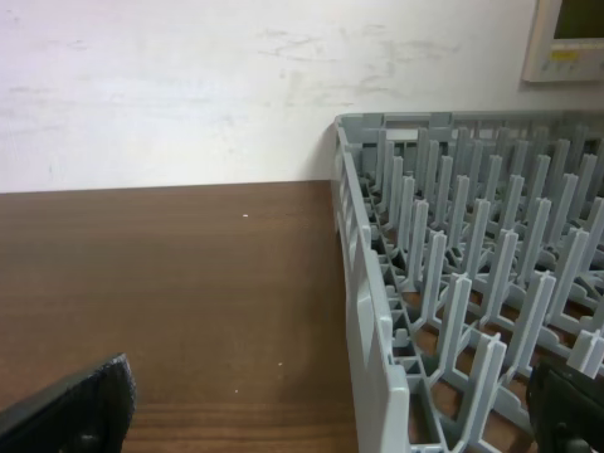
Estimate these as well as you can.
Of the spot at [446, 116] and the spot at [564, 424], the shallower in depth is the spot at [564, 424].
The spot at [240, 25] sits 52.0 cm from the camera.
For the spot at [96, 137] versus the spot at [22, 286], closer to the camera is the spot at [22, 286].
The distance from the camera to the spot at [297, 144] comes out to 59.6 cm.
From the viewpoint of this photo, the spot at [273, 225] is 51.0 cm away.
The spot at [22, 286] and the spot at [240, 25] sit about 38.7 cm from each other.
